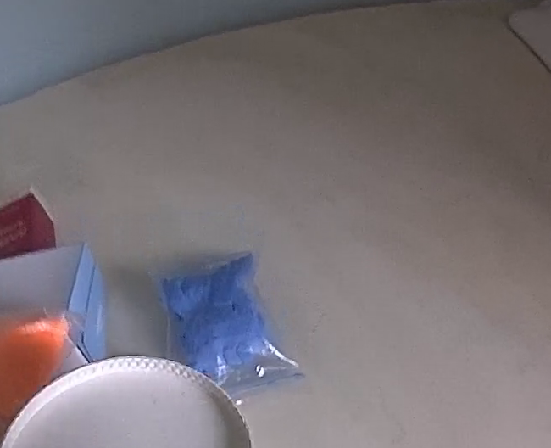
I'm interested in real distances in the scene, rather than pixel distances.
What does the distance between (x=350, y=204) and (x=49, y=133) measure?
22.8cm

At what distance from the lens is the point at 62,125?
360 mm

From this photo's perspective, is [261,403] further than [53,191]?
No

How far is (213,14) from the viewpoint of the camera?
40.1 centimetres

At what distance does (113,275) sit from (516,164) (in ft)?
0.741

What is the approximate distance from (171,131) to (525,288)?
0.223 meters

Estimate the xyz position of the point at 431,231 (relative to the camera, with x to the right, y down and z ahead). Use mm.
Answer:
(75, 0, 244)

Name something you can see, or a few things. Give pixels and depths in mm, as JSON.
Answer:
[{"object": "blue bag", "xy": [221, 310], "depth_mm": 204}, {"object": "maroon box", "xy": [19, 226], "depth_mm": 251}]

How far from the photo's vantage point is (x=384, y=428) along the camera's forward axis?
184 millimetres

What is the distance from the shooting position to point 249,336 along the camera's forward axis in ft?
0.654

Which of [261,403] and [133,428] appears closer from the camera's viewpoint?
[133,428]

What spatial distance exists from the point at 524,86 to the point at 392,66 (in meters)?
0.091

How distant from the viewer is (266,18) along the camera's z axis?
1.346 ft

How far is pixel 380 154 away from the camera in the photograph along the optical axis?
28.2 cm

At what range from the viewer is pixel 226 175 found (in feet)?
0.946

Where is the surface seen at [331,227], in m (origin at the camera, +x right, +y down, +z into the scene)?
(0.027, 0.001, 0.253)

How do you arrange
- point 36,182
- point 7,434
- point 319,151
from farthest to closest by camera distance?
point 36,182 > point 319,151 > point 7,434

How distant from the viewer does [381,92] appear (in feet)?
1.049
